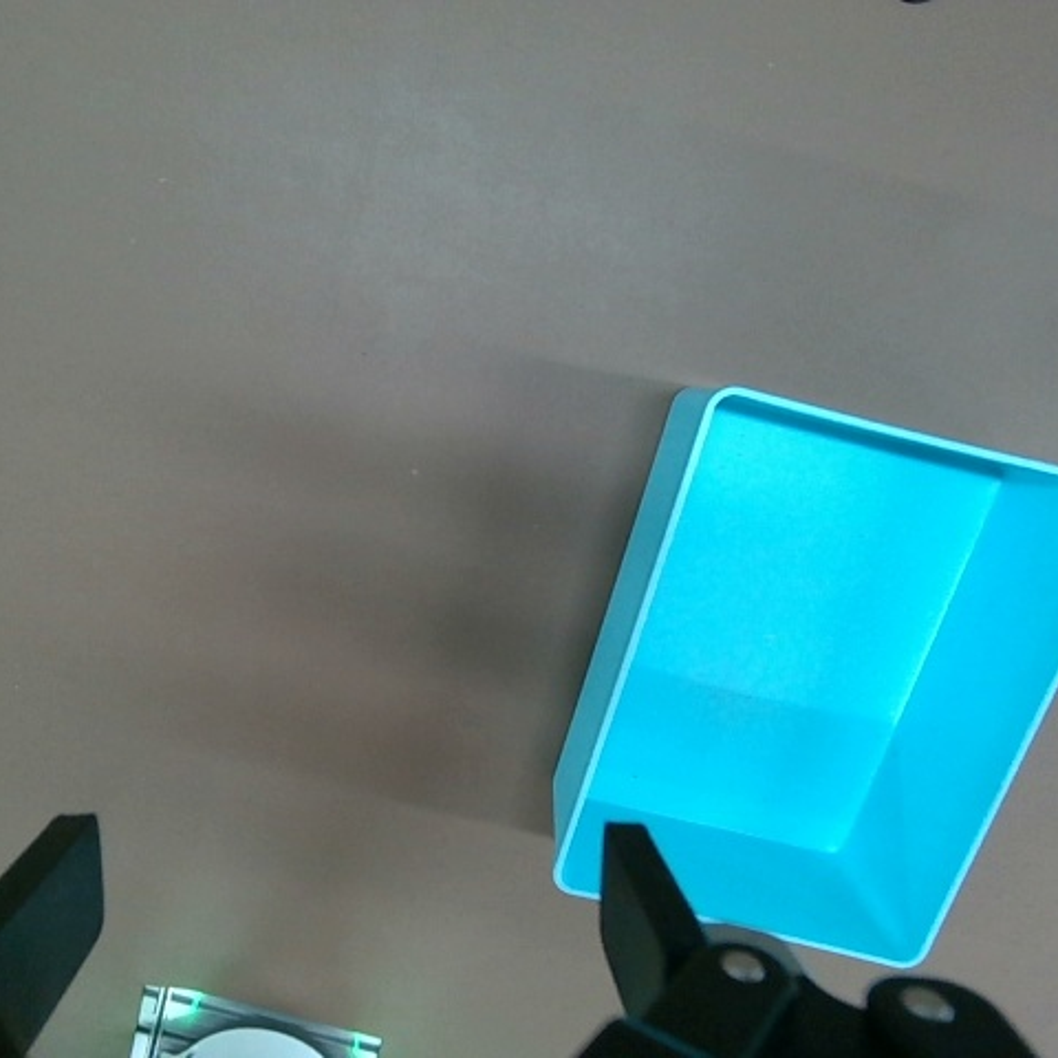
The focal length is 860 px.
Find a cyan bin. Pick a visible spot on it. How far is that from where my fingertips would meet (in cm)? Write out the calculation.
Where the fingertips would meet: at (359, 843), depth: about 16.4 cm
Cyan bin: at (609, 686), depth: about 49.7 cm
Forward = object depth - fingertip depth = 49.7 - 16.4 = 33.3 cm
Right of the fingertips: about 12.4 cm
Down from the fingertips: about 3.0 cm
Total distance = sqrt(forward^2 + right^2 + down^2) = sqrt(33.3^2 + 12.4^2 + 3.0^2) = 35.7 cm
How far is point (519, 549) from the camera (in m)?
0.572
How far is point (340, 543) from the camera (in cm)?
57.7
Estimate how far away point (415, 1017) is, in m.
0.678
